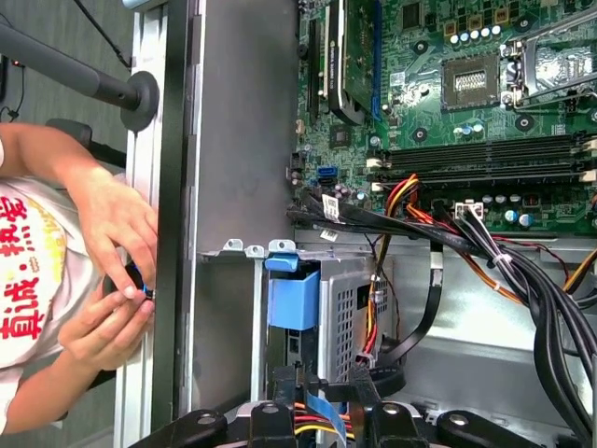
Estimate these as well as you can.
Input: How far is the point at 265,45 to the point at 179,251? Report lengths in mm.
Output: 205 mm
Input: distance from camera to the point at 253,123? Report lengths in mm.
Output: 308 mm
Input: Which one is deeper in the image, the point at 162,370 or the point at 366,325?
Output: the point at 366,325
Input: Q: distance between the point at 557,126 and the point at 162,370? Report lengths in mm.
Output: 311 mm
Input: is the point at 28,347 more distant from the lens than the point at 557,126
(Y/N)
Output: Y
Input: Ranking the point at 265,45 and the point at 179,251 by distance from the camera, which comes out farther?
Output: the point at 265,45
